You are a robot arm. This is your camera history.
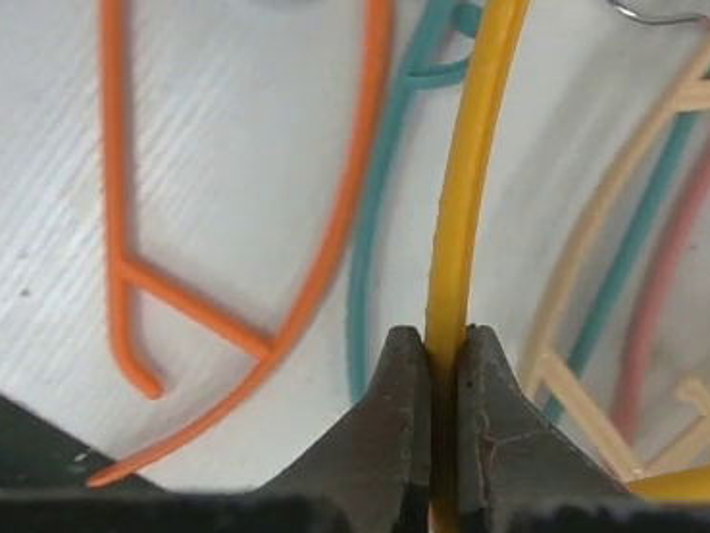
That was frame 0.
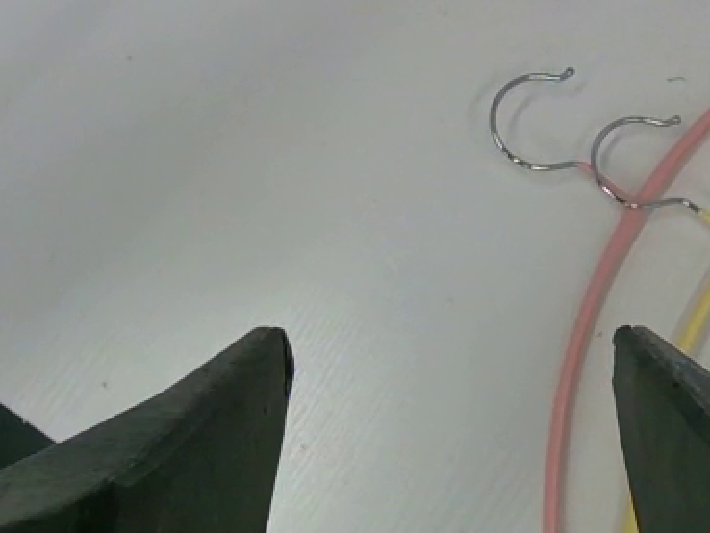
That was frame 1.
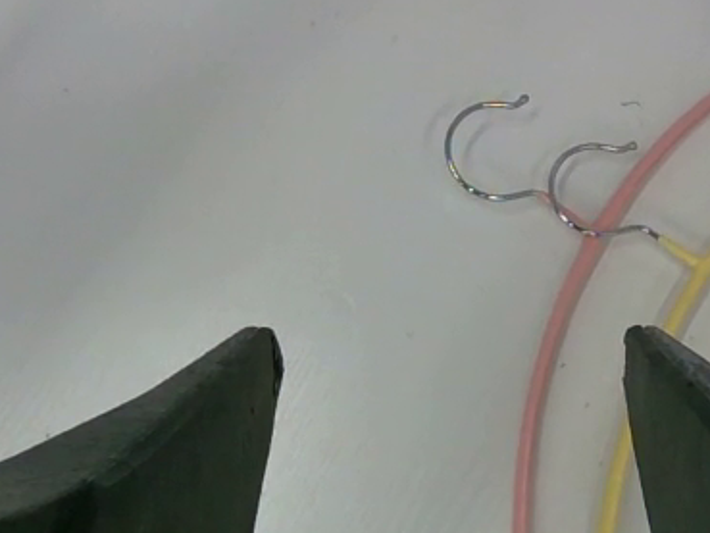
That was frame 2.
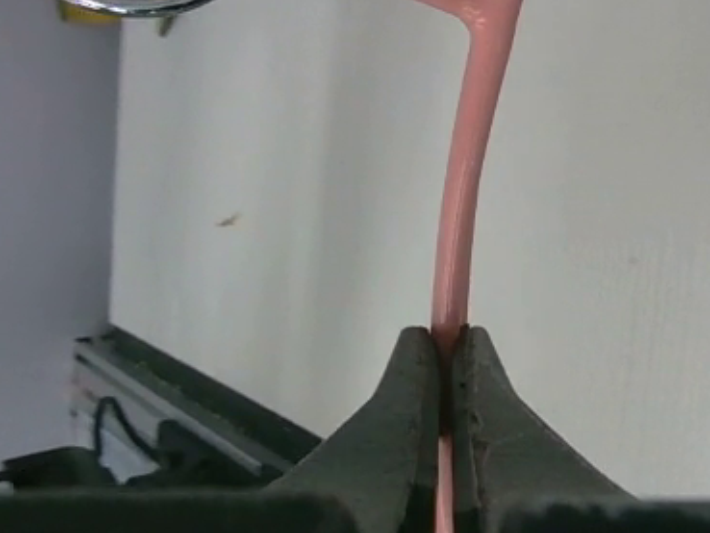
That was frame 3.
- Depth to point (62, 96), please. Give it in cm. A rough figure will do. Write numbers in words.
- eighty-three centimetres
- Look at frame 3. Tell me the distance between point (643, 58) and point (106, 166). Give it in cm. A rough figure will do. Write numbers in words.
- sixty-four centimetres
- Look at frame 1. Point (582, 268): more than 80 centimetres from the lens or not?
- no
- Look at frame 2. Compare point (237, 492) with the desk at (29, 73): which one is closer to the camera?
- point (237, 492)
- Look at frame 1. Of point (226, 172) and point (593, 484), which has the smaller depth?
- point (593, 484)
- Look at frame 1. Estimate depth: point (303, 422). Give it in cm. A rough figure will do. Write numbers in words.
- thirty-nine centimetres
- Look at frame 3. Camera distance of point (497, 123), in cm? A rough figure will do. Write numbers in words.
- forty-one centimetres
